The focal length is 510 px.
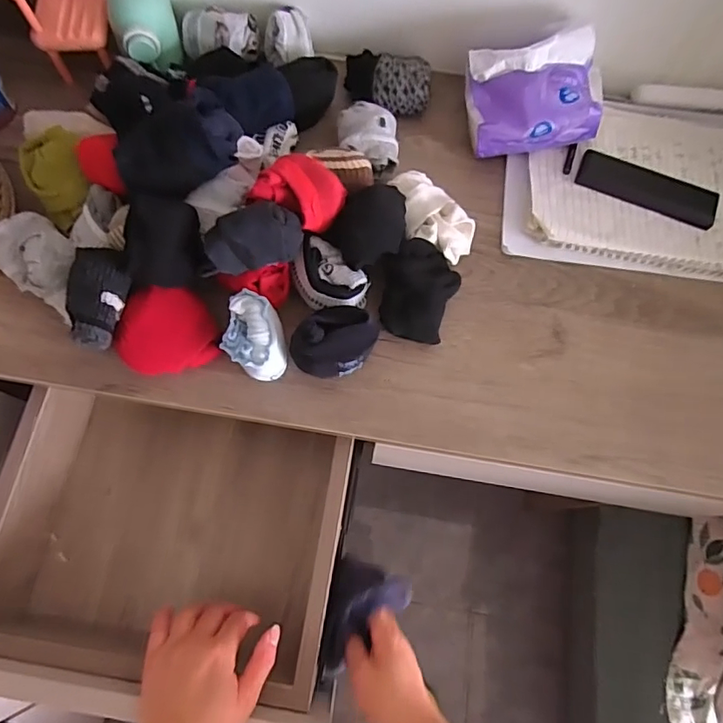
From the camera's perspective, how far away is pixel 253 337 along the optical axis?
0.43 metres

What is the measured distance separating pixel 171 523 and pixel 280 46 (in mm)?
518

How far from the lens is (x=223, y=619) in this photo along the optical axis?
1.447 feet

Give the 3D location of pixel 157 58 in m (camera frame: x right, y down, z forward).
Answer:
(-0.205, -0.304, 0.511)

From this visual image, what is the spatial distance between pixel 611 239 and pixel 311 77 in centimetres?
34.0

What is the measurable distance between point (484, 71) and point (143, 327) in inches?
15.74

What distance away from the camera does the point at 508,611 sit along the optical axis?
1.07 meters

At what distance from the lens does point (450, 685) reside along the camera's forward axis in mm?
960

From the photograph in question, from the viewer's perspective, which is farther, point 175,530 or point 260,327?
point 175,530

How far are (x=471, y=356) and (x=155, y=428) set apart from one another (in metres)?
0.35

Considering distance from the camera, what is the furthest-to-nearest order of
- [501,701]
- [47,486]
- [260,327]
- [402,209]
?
[501,701] > [47,486] > [402,209] > [260,327]

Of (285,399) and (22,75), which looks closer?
(285,399)

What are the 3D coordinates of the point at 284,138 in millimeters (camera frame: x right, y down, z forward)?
(-76, -221, 502)

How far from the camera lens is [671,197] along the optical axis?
1.669ft

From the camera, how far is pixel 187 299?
1.453 ft

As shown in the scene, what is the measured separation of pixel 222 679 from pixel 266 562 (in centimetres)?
16.0

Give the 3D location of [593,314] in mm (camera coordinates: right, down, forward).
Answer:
(224, -46, 490)

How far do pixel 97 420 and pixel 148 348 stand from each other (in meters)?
0.20

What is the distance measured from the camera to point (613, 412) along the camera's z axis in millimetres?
464

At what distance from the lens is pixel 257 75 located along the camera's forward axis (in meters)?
0.48

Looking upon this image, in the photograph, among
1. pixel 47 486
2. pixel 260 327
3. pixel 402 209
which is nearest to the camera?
pixel 260 327

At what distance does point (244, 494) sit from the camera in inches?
22.38
